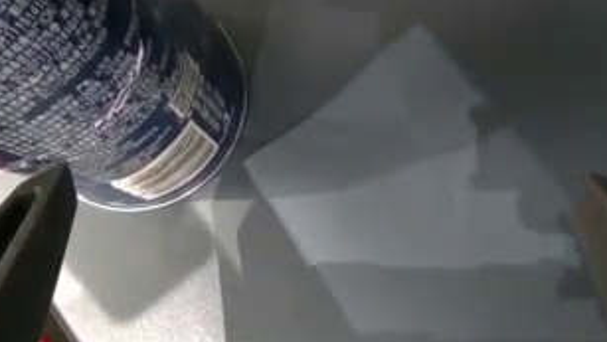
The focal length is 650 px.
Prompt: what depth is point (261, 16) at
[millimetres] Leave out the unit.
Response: 207

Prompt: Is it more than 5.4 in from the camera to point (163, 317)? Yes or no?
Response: yes

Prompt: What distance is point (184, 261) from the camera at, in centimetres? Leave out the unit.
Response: 20

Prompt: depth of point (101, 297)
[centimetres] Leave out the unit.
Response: 20

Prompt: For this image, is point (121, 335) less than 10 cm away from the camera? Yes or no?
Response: no

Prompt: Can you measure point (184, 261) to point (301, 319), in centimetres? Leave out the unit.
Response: 4

